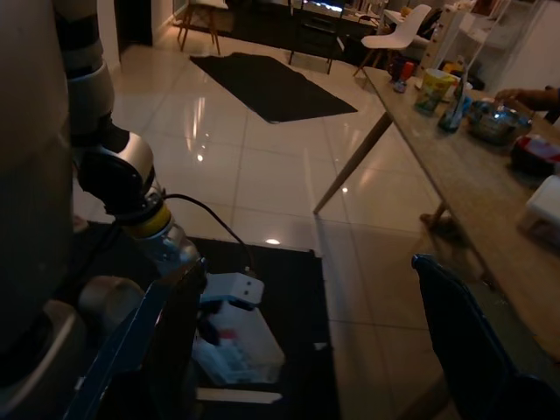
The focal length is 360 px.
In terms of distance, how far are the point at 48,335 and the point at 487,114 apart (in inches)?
42.78

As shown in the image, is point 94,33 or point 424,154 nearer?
point 94,33

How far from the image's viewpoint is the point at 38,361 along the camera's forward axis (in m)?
0.328

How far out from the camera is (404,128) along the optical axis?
92.1 centimetres

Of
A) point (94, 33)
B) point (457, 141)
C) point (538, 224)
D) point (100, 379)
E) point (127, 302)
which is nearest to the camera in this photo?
point (100, 379)

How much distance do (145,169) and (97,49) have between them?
0.129 m

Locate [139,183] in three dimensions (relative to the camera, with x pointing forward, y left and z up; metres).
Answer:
(0.388, 0.153, 0.024)

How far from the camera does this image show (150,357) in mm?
72

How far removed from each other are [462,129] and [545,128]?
0.376m

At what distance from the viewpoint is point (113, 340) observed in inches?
2.85

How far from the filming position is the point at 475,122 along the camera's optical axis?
971 mm

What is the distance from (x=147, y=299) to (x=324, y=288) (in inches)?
51.21

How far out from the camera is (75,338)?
375 millimetres

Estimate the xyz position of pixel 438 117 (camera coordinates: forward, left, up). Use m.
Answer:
(1.031, -0.483, 0.260)

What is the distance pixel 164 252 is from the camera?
46.6 cm

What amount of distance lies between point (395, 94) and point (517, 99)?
0.480 meters

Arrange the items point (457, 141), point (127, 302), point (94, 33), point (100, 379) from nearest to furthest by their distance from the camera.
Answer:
1. point (100, 379)
2. point (94, 33)
3. point (127, 302)
4. point (457, 141)

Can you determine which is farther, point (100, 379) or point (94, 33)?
point (94, 33)

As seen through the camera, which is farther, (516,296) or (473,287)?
(516,296)

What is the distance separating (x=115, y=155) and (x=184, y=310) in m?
0.320

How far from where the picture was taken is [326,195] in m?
1.600

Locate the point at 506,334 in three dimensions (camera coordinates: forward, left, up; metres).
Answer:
(0.072, -0.048, -0.027)

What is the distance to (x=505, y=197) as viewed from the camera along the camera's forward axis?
0.743m
